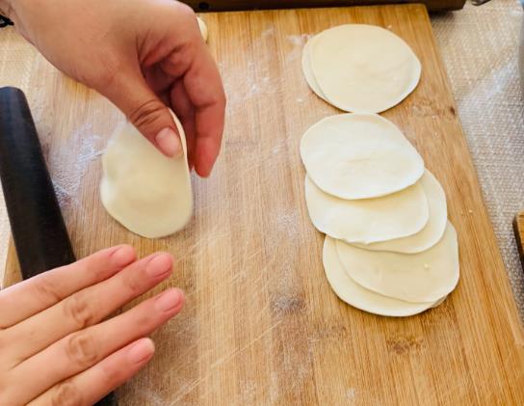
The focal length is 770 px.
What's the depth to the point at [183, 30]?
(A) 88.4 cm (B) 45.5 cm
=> (B)
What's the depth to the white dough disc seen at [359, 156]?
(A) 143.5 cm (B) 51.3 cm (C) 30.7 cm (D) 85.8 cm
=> (B)
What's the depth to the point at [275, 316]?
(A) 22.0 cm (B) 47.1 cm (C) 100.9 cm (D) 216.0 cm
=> (B)
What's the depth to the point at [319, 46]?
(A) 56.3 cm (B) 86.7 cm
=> (A)
